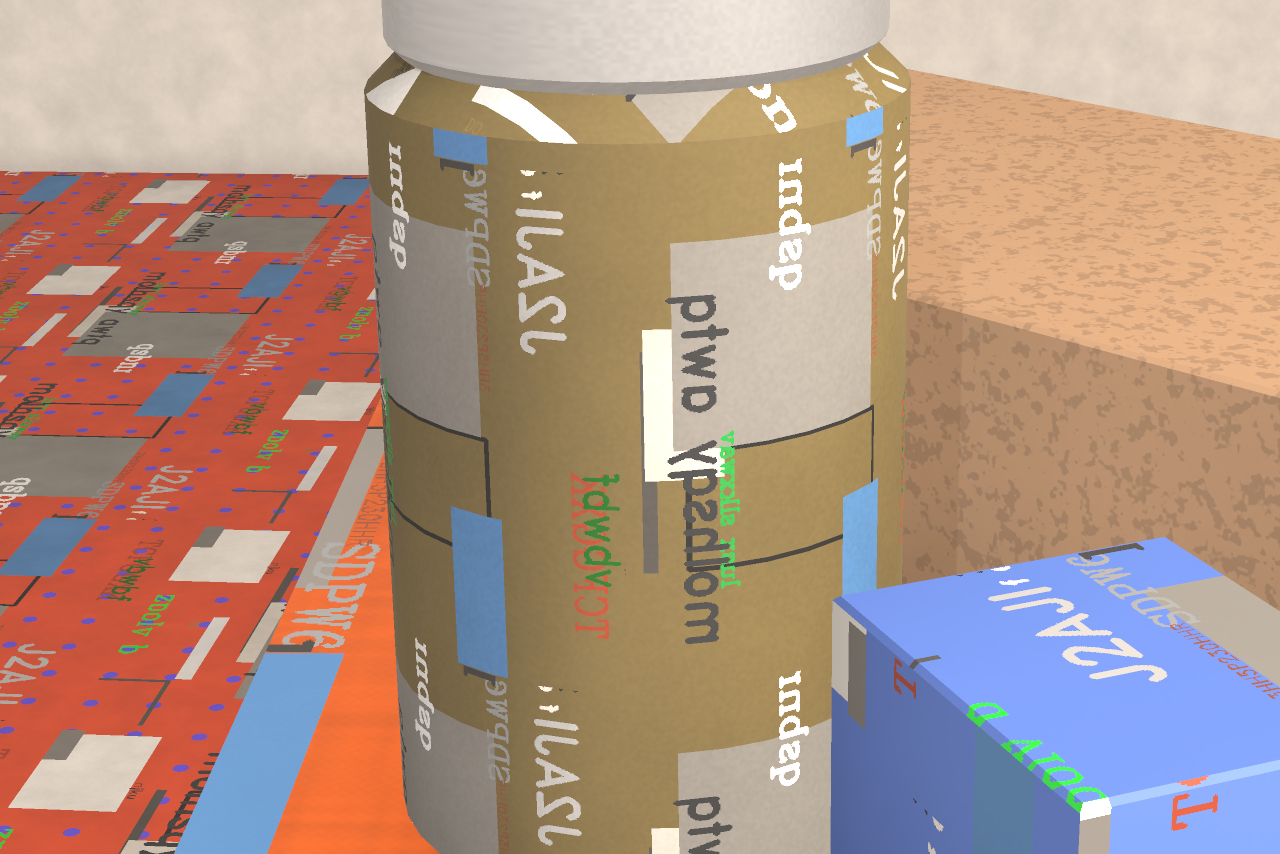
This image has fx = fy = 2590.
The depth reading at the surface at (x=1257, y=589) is 39cm.
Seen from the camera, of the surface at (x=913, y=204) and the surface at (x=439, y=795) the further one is the surface at (x=913, y=204).
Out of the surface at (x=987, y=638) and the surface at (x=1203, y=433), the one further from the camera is the surface at (x=1203, y=433).
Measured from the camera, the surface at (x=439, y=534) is 35cm away.
